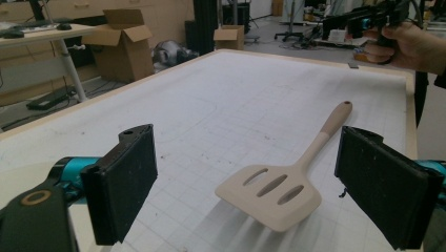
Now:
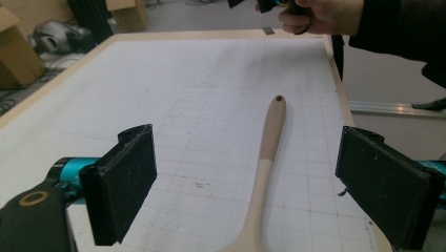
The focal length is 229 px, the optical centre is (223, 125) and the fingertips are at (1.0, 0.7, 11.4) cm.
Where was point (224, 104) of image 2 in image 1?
[299, 100]
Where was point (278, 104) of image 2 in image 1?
[345, 105]
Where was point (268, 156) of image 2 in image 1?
[327, 133]
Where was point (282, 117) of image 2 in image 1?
[346, 114]
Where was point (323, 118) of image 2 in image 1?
[385, 125]
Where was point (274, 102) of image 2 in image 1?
[342, 103]
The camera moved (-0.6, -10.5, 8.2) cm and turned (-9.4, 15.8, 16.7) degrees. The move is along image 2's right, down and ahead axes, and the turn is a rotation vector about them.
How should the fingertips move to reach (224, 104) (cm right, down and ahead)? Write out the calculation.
Match in image 1: (299, 100)
Lens distortion: small
Without the rotation = (299, 100) rotated by (9.4, -15.8, -16.7) degrees = (220, 52)
Shift in y = 52 - 104 = -52 px
Pixels from centre = 52 - 125 = -73 px
Depth = (focal length * move down - pixels from centre * move ahead) / shift = (229 * (-10.5) - (-73) * 8.2) / (-52) = (-2404.5 - (-598.6)) / (-52) = -1805.9 / (-52) = 34.7 cm
Right of the camera = (x - centre x) * depth / focal length = (224 - 223) * 34.7 / 229 = 0.2 cm
Down from the camera = (y - centre y) * depth / focal length = (104 - 125) * 34.7 / 229 = -3.2 cm
From the fingertips = (right, down, depth) - fingertips = (0.2, -3.2, 34.7) - (1.0, 0.7, 11.4) = (-0.8, -3.9, 23.3) cm
Is that point where the fingertips would close? no
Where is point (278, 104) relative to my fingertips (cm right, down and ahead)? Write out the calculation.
Match in image 1: (345, 105)
Lens distortion: small
Without the rotation = (345, 105) rotated by (9.4, -15.8, -16.7) degrees = (261, 46)
Shift in y = 46 - 104 = -58 px
Pixels from centre = 46 - 125 = -79 px
Depth = (focal length * move down - pixels from centre * move ahead) / shift = (229 * (-10.5) - (-79) * 8.2) / (-58) = (-2404.5 - (-647.8)) / (-58) = -1756.7 / (-58) = 30.3 cm
Right of the camera = (x - centre x) * depth / focal length = (278 - 223) * 30.3 / 229 = 7.3 cm
Down from the camera = (y - centre y) * depth / focal length = (104 - 125) * 30.3 / 229 = -2.8 cm
From the fingertips = (right, down, depth) - fingertips = (7.3, -2.8, 30.3) - (1.0, 0.7, 11.4) = (6.3, -3.5, 18.9) cm
Is that point where the fingertips would close? no
